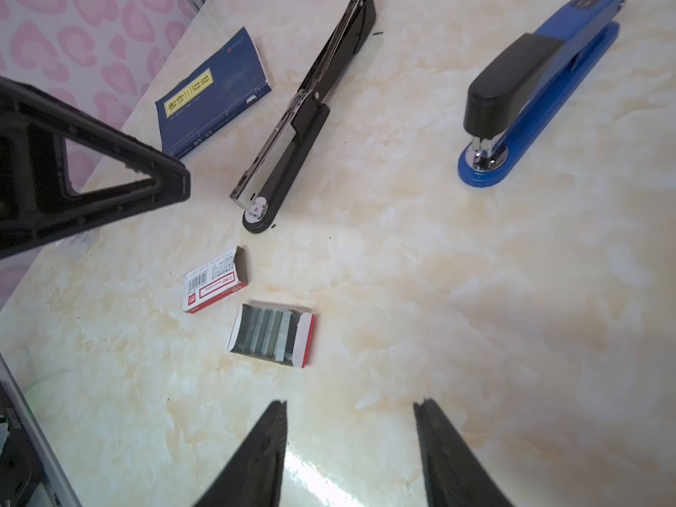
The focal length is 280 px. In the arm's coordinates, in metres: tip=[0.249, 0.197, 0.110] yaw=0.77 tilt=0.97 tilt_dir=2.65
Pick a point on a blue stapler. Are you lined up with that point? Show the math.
Blue stapler: pixel (535, 87)
Going straight down, the gripper lands at: (413, 406)
Error right in the picture ≈ 0.101 m
Error up in the picture ≈ 0.161 m
Picture right, in the arm's axes = (cos(yaw), sin(yaw)) = (cos(0.77), sin(0.77)) = (0.718, 0.696)
Picture up, in the arm's axes = (-sin(yaw), cos(yaw)) = (-0.696, 0.718)
Move = error right · picture right + error up · picture up = 0.101 · (0.718, 0.696) + 0.161 · (-0.696, 0.718) = (-0.040, 0.186) m
Goal = tip + move = (0.249, 0.197) + (-0.040, 0.186) = (0.209, 0.383) m
Distance to move = √((-0.040)² + 0.186²) = 0.190 m
Lined up (within 0.02 m)? 0.190 ≥ 0.02, so no
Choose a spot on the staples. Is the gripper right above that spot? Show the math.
Staples: pixel (269, 336)
Going straight down, the gripper lands at: (413, 406)
Error right in the picture ≈ -0.109 m
Error up in the picture ≈ 0.047 m
Picture right, in the arm's axes = (cos(yaw), sin(yaw)) = (cos(0.77), sin(0.77)) = (0.718, 0.696)
Picture up, in the arm's axes = (-sin(yaw), cos(yaw)) = (-0.696, 0.718)
Move = error right · picture right + error up · picture up = -0.109 · (0.718, 0.696) + 0.047 · (-0.696, 0.718) = (-0.111, -0.042) m
Goal = tip + move = (0.249, 0.197) + (-0.111, -0.042) = (0.138, 0.155) m
Distance to move = √((-0.111)² + (-0.042)²) = 0.119 m
Lined up (within 0.02 m)? 0.119 ≥ 0.02, so no
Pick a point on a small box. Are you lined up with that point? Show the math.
Small box: pixel (215, 281)
Going straight down, the gripper lands at: (413, 406)
Error right in the picture ≈ -0.177 m
Error up in the picture ≈ 0.101 m
Picture right, in the arm's axes = (cos(yaw), sin(yaw)) = (cos(0.77), sin(0.77)) = (0.718, 0.696)
Picture up, in the arm's axes = (-sin(yaw), cos(yaw)) = (-0.696, 0.718)
Move = error right · picture right + error up · picture up = -0.177 · (0.718, 0.696) + 0.101 · (-0.696, 0.718) = (-0.197, -0.051) m
Goal = tip + move = (0.249, 0.197) + (-0.197, -0.051) = (0.052, 0.146) m
Distance to move = √((-0.197)² + (-0.051)²) = 0.203 m
Lined up (within 0.02 m)? 0.203 ≥ 0.02, so no
